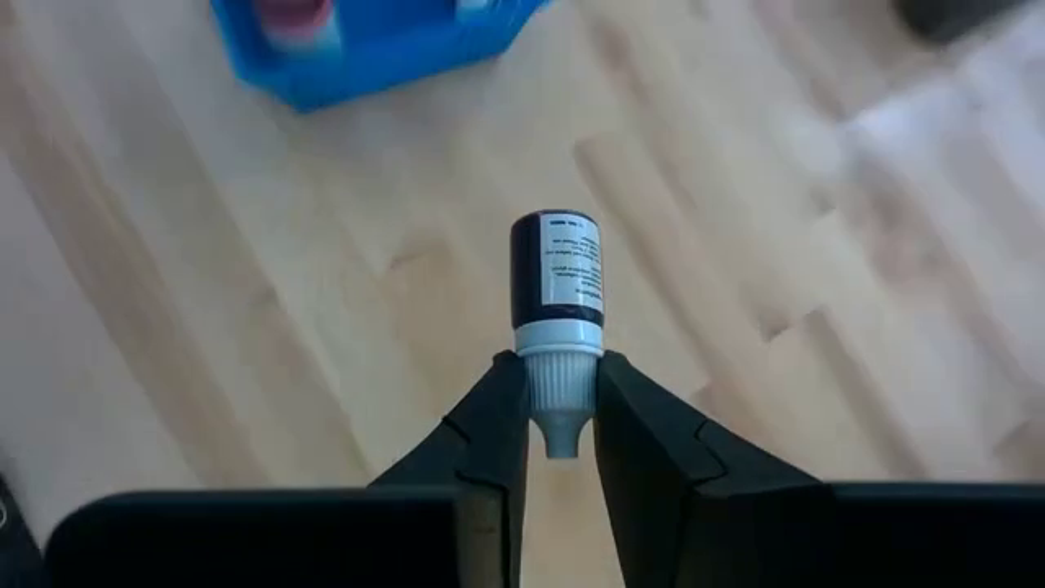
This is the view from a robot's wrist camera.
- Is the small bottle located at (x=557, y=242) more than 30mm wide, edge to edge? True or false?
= false
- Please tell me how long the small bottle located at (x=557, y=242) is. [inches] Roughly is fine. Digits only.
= 2
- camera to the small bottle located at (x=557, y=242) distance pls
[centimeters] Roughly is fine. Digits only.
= 11
